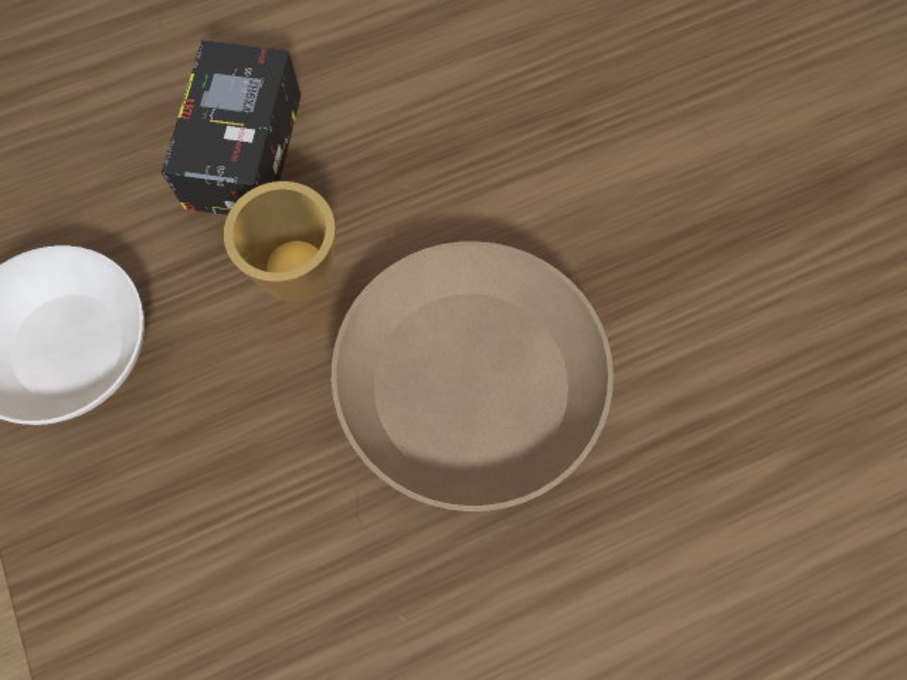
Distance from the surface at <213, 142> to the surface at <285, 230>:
6.0 cm
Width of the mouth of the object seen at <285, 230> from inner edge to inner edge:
4.7 cm
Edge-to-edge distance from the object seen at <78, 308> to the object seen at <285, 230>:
5.5 cm
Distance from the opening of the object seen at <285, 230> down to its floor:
4.5 cm
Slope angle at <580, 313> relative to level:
64 degrees
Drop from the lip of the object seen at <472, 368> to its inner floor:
2.7 cm
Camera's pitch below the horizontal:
71 degrees
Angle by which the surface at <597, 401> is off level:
63 degrees
